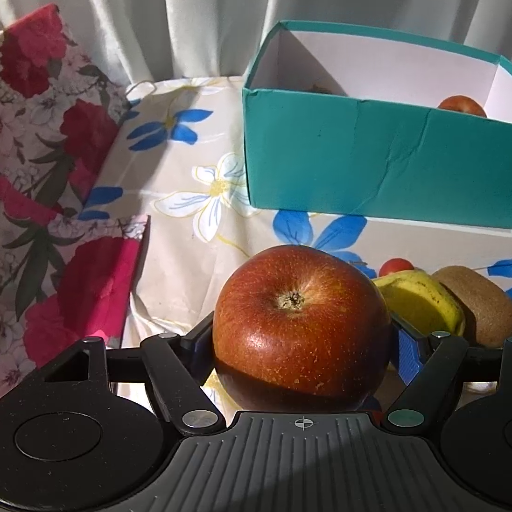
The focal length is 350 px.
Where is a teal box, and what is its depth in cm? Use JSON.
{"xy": [372, 147], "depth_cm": 24.1}
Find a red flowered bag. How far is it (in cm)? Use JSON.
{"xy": [25, 119], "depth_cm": 24.0}
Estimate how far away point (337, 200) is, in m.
0.283
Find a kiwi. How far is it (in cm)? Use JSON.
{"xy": [492, 315], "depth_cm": 19.7}
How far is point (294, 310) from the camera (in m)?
0.106
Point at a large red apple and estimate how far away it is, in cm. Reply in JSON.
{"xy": [302, 332], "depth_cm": 9.9}
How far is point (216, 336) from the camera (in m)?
0.110
